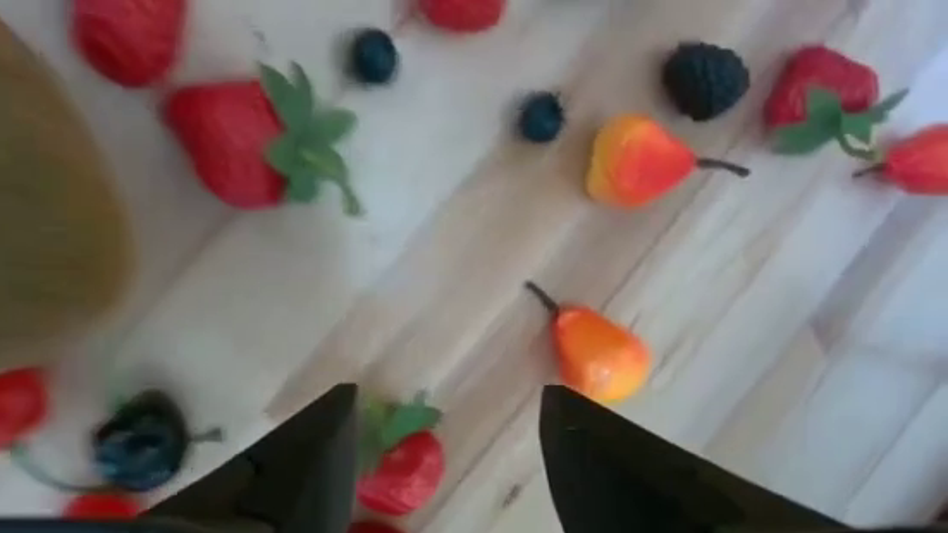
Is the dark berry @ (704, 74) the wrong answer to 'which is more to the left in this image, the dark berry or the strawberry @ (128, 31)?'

yes

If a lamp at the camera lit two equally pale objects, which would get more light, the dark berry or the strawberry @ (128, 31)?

the strawberry

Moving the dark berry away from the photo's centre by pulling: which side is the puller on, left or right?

right

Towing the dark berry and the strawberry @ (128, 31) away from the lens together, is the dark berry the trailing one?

no

